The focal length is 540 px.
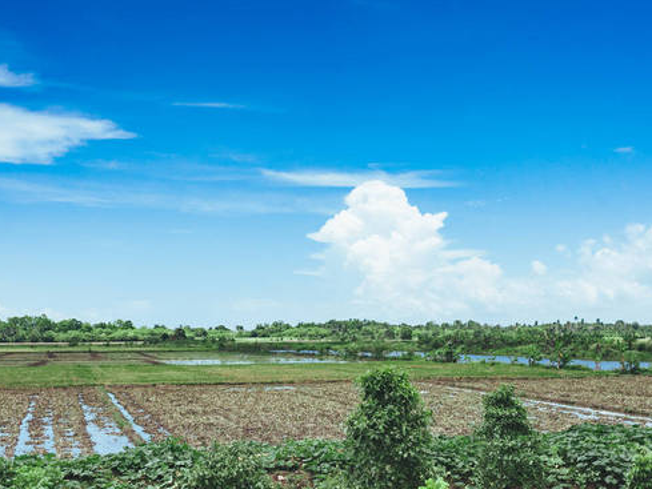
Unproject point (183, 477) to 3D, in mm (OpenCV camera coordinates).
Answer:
(-2343, 3845, 8665)

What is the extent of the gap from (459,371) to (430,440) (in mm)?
45482

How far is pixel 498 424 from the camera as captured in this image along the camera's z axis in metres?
7.99

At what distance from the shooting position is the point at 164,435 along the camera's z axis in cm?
1928

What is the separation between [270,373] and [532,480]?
39197 mm

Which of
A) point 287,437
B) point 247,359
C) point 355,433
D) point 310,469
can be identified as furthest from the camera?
point 247,359

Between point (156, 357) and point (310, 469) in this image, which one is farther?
point (156, 357)

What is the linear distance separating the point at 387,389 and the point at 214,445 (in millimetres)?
2285

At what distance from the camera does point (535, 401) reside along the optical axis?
105ft

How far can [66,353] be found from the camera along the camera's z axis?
7492 centimetres

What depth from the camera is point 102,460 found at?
951cm

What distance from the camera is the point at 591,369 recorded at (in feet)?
175

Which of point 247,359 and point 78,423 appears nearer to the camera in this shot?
point 78,423

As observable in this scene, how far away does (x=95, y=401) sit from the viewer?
2792 centimetres

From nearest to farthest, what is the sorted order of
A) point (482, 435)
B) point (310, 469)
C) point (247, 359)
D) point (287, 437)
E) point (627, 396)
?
point (482, 435)
point (310, 469)
point (287, 437)
point (627, 396)
point (247, 359)

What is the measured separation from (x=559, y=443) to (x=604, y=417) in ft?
55.3

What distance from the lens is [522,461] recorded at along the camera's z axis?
7.70 meters

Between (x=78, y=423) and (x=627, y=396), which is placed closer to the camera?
(x=78, y=423)

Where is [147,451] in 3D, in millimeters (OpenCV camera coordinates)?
(-3425, 3977, 10130)

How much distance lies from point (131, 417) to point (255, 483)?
1961 cm

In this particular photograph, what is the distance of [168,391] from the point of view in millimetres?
32890

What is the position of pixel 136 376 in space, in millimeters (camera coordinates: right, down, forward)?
(-14528, 10196, 40791)

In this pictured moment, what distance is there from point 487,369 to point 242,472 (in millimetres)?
50167
